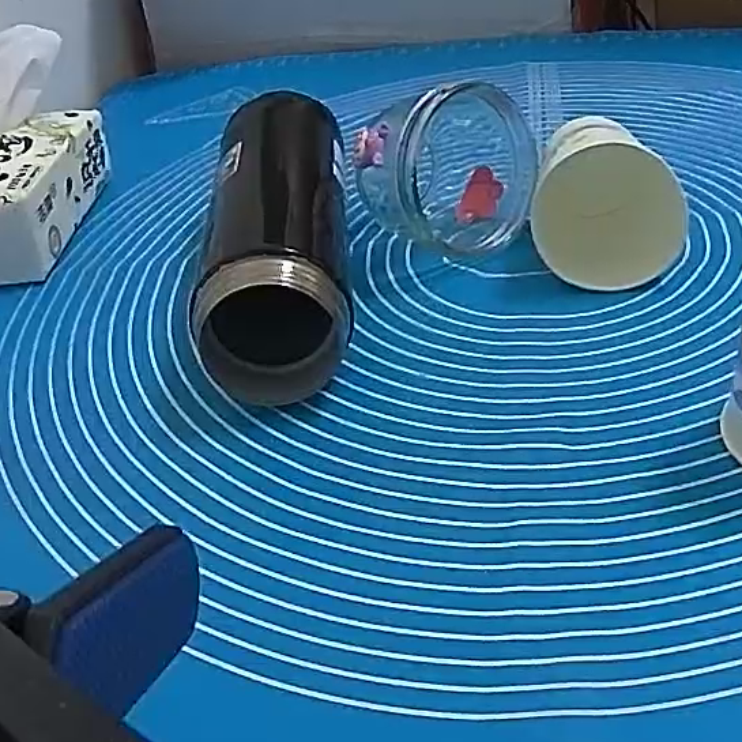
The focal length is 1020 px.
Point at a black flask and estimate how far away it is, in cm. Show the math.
Position in the image: (277, 248)
Opposite edges: (207, 236), (344, 263)
Span in the image = sqrt((344 - 207)^2 + (263 - 236)^2) = 140 px
Real span: about 5.8 cm
Distance = focal length * real span / span in the image = 1020 * 5.8 / 140 = 42.3 cm
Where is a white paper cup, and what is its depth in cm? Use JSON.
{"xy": [610, 203], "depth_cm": 44.3}
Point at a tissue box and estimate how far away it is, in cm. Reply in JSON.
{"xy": [4, 200], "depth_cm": 48.1}
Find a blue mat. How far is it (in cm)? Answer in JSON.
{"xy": [508, 582], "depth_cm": 31.4}
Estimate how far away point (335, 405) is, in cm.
40.1
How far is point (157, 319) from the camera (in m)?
0.466
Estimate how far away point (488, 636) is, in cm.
29.5
